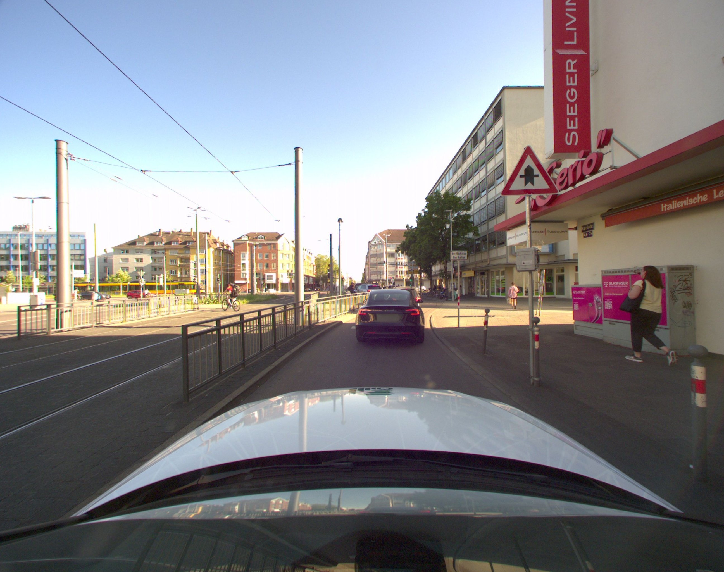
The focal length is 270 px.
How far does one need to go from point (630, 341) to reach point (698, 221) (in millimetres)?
2622

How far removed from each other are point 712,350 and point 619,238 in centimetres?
288

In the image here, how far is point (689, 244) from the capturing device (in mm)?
5262

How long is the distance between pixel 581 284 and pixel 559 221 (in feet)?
6.48

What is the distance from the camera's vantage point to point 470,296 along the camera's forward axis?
3125 cm

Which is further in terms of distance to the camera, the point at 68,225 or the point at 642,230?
the point at 68,225

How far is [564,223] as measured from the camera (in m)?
8.12

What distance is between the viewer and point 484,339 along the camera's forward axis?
7.19 m

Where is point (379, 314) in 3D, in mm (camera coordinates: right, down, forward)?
(310, 742, 6804)

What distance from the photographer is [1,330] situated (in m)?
10.4

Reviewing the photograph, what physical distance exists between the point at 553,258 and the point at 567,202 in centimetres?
2269

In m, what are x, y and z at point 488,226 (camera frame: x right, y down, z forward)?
(13.06, -6.18, 29.06)

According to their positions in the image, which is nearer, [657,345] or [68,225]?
[657,345]

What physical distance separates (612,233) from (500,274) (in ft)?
69.2

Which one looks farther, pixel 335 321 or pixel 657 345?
pixel 335 321

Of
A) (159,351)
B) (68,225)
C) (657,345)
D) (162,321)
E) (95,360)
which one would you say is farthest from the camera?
(162,321)

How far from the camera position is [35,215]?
21.5 meters

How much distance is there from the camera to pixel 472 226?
3327cm

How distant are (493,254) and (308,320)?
81.1ft

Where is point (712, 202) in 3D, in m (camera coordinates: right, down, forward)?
(6.25, -1.46, 4.90)

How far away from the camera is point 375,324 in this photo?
263 inches

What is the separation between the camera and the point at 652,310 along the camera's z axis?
473 centimetres

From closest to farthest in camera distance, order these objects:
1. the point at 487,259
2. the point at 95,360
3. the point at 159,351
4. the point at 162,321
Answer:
the point at 95,360 < the point at 159,351 < the point at 162,321 < the point at 487,259
